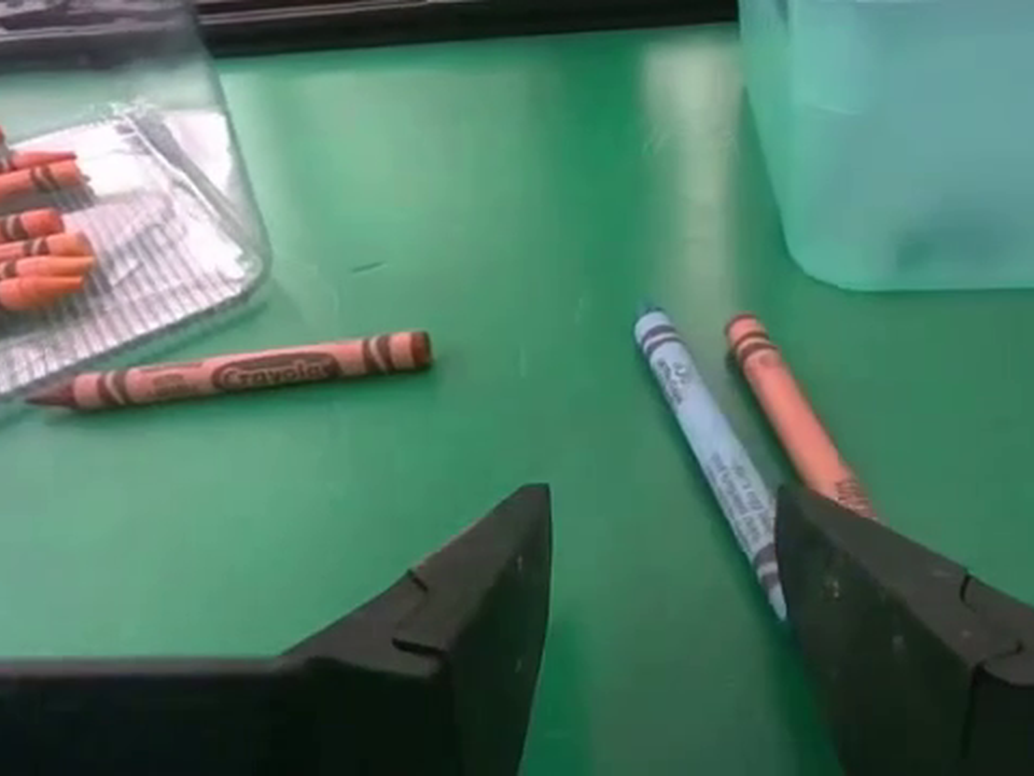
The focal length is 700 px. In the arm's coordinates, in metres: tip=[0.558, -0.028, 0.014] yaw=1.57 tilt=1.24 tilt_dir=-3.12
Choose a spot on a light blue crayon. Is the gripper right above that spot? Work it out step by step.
Light blue crayon: at (705, 440)
Going straight down, the gripper lands at: (668, 567)
Offset right in the image: about 0.008 m
Offset up in the image: about 0.024 m
Image right, in the arm's axes = (cos(yaw), sin(yaw)) = (cos(1.57), sin(1.57)) = (0.001, 1.000)
Image up, in the arm's axes = (-sin(yaw), cos(yaw)) = (-1.000, 0.001)
Move = offset right * image right + offset up * image up = 0.008 * (0.001, 1.000) + 0.024 * (-1.000, 0.001) = (-0.024, 0.008) m
Target = tip + move = (0.558, -0.028) + (-0.024, 0.008) = (0.534, -0.020) m
Distance to move = sqrt((-0.024)^2 + 0.008^2) = 0.025 m
Lined up (within 0.02 m)? 0.025 >= 0.02, so no
